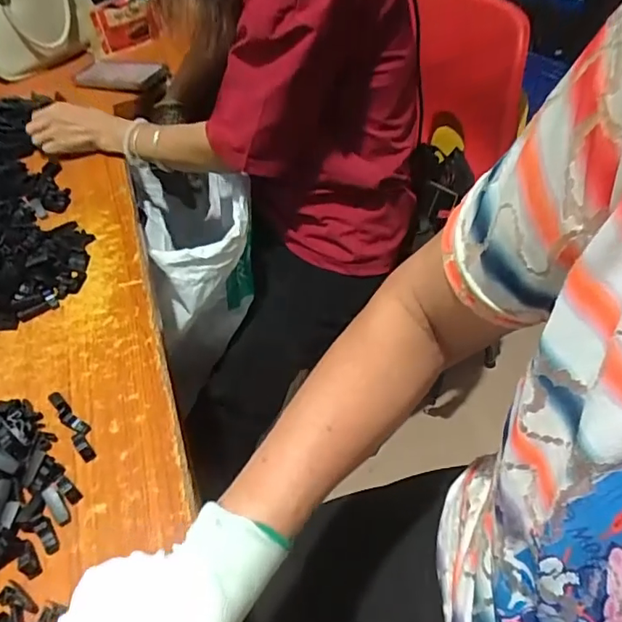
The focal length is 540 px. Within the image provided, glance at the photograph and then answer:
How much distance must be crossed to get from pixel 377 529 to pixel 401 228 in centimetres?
42.7

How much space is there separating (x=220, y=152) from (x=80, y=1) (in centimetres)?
60.3

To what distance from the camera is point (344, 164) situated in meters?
0.69

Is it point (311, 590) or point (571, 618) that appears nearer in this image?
point (571, 618)

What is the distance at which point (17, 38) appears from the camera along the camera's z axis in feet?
3.28

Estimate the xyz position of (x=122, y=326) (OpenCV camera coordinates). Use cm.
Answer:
(-19.3, 1.8, 55.8)

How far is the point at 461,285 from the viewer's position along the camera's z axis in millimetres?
315

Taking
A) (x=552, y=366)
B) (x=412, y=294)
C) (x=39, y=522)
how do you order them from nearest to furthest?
1. (x=552, y=366)
2. (x=412, y=294)
3. (x=39, y=522)

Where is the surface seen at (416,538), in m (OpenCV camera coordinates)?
(0.104, 0.224, 0.515)

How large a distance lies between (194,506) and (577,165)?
0.35 meters

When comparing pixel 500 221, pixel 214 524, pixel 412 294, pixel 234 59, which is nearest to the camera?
pixel 500 221

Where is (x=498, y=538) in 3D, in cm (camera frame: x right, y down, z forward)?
(10.6, 12.9, 29.5)

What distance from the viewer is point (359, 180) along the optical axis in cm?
70.8

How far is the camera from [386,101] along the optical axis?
0.71 metres

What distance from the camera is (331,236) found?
753 millimetres

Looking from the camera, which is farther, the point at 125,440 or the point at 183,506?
the point at 125,440

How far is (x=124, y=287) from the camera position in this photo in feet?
1.97

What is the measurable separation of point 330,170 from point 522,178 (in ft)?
1.45

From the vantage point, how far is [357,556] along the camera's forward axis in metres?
0.51

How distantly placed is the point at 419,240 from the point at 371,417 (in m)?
0.56

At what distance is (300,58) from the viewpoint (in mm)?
594

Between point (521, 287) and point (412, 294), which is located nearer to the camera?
point (521, 287)

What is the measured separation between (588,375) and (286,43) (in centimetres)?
49.5
